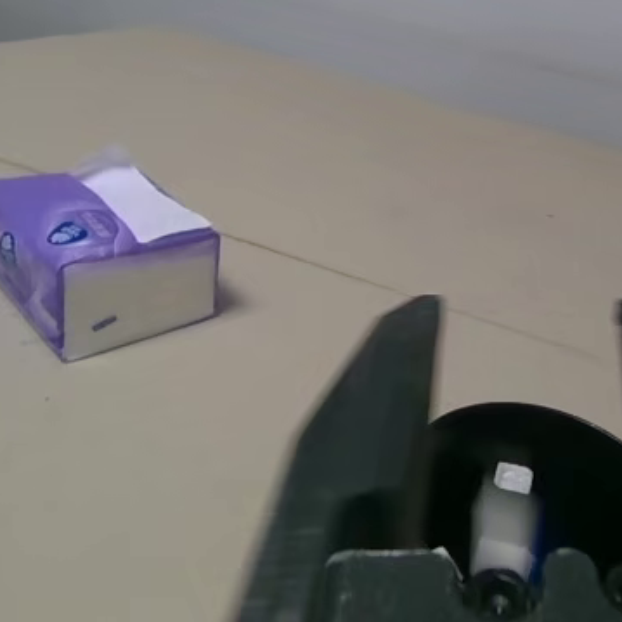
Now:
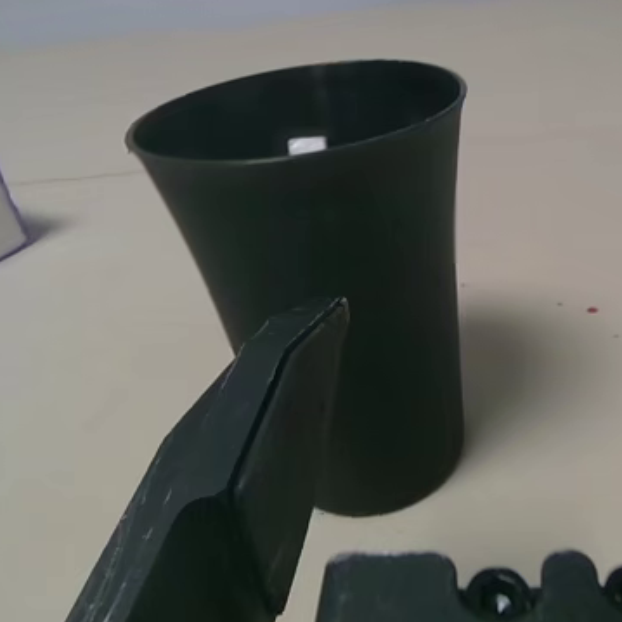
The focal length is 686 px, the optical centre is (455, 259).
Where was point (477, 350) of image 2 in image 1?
out of view
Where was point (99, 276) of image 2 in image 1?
[266, 386]
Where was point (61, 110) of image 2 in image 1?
[264, 150]
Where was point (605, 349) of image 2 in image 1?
out of view
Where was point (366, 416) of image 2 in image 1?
out of view
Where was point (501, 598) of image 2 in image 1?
on the gripper
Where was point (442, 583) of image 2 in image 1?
on the gripper
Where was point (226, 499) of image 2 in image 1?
on the gripper
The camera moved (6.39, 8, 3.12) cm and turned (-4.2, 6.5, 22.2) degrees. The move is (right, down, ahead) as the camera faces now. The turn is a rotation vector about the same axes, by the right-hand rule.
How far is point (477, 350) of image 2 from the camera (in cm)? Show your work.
Same point in image 1: out of view, so can't triangulate
Depth by eye: about 26.2 cm
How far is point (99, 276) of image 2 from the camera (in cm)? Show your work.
Same point in image 1: (266, 386)
Lens distortion: small
With the camera's turn undone = (266, 386) rotated by (4.2, -6.5, -22.2) degrees = (239, 417)
Disparity in y = 417 - 276 = 141 px
Pixels from centre = 417 - 259 = 158 px
Depth = (focal length * move down - pixels from centre * move ahead) / disparity = (686 * 8 - 158 * 3.12) / 141 = (5488 - 492.96) / 141 = 4995.04 / 141 = 35.4 cm
